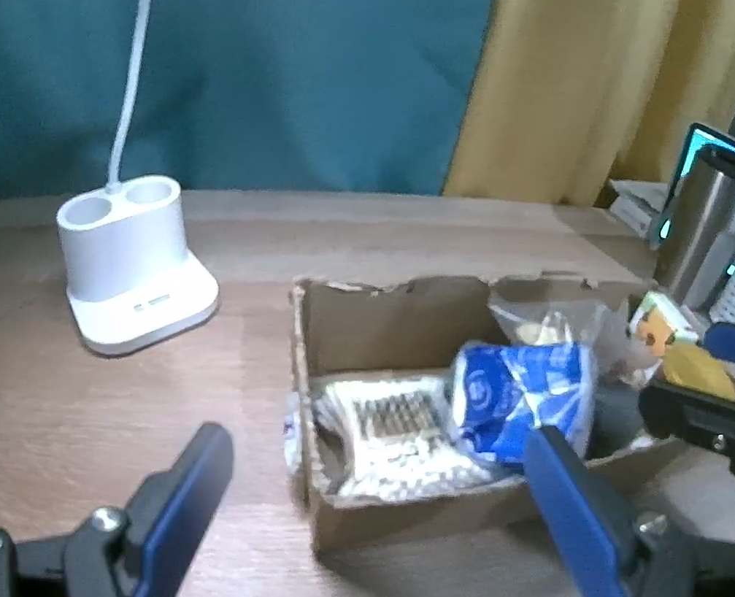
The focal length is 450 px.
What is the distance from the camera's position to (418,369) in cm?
27.2

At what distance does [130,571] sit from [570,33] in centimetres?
51.3

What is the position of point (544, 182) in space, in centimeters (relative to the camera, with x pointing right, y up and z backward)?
(21.8, 14.4, -51.4)

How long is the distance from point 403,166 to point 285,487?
36.8 cm

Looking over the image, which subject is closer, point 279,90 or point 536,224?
point 279,90

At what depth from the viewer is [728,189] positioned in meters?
0.307

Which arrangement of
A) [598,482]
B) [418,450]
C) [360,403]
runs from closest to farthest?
[598,482] < [418,450] < [360,403]

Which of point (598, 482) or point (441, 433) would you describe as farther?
point (441, 433)

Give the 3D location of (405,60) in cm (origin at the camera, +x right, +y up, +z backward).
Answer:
(3.5, 22.9, -39.0)

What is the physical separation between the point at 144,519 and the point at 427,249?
36.1 cm

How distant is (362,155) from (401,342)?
0.265 meters

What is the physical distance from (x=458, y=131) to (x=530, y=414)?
1.182 ft

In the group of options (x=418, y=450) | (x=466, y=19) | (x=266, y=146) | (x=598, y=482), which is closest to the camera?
(x=598, y=482)

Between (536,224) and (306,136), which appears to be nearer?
(306,136)

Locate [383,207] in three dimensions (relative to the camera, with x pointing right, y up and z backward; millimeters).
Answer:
(17, 95, -465)

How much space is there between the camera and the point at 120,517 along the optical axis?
0.225 ft

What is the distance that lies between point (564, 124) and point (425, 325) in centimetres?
34.8

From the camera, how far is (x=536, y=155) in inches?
18.93

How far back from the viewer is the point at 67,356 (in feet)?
0.805

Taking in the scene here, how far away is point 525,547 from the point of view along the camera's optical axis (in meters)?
0.190

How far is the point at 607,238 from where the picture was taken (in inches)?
19.17

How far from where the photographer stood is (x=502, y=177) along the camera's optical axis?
499 millimetres

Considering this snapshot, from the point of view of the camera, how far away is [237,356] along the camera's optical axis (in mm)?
271
